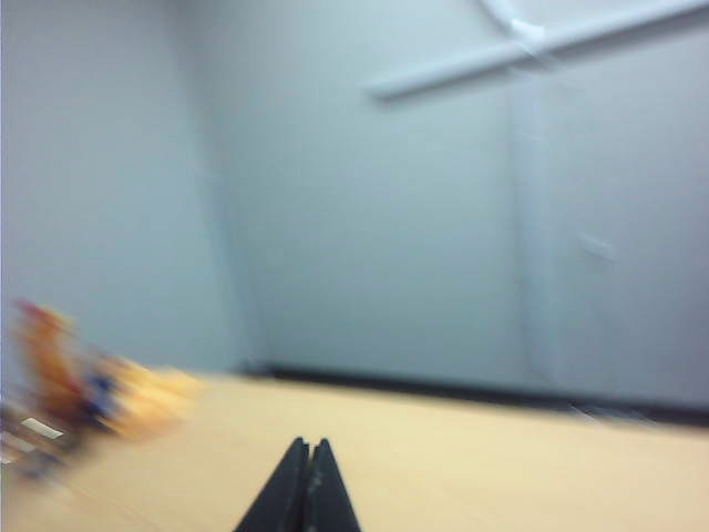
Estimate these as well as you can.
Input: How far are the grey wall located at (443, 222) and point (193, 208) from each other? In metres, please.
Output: about 0.899 m
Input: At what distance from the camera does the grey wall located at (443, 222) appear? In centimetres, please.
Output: about 151.3 cm
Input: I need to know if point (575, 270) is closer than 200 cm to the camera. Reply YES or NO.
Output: YES
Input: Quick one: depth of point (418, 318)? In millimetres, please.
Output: about 1668 mm
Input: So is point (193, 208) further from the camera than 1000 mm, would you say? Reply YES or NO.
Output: YES
